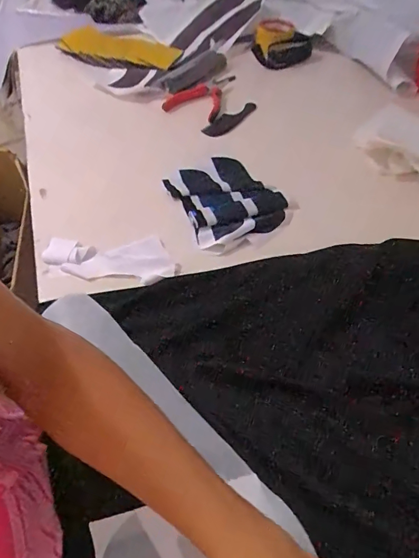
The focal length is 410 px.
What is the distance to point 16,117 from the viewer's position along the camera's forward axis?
1.324 metres

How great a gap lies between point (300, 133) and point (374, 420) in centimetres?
63.6

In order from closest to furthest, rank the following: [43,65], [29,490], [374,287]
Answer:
[29,490], [374,287], [43,65]

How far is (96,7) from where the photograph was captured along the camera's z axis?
4.275 feet

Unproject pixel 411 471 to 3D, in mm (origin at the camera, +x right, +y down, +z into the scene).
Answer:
(204, 194, 413)

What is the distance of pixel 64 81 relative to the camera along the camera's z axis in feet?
3.099

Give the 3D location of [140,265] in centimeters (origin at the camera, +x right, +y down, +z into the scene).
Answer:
(-8.9, -1.8, 53.0)

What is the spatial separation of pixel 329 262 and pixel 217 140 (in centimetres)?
41.8

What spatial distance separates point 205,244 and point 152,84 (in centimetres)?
46.3

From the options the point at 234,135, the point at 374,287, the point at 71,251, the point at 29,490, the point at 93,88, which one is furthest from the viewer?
the point at 93,88

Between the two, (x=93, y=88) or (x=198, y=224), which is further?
(x=93, y=88)

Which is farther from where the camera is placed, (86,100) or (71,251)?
(86,100)

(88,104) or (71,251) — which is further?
(88,104)

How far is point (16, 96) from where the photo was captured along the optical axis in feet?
3.758

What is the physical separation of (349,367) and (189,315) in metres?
0.192

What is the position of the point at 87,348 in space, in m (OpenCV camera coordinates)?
(-0.096, 0.055, 0.323)

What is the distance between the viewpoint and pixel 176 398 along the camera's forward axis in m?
0.413

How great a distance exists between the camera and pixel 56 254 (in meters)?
0.545

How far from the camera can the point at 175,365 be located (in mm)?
479

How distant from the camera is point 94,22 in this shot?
1325 mm

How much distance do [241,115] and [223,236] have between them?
14.56 inches

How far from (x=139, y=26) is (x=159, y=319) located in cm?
108.9

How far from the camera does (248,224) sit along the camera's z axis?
580 mm
